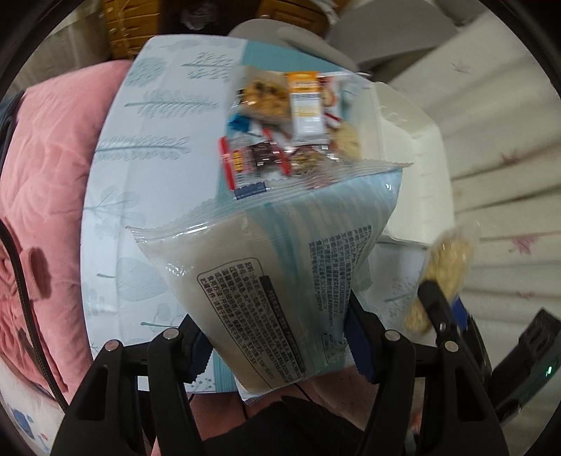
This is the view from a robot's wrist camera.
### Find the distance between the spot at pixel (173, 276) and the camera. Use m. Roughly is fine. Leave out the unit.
0.07

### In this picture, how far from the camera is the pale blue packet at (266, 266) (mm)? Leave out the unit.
80

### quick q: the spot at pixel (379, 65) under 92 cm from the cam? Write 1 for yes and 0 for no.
1

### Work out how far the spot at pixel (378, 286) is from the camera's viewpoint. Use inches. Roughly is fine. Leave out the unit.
15

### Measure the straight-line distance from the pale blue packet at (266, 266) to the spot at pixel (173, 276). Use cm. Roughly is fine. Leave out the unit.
4

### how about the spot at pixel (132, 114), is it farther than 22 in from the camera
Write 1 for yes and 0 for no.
0

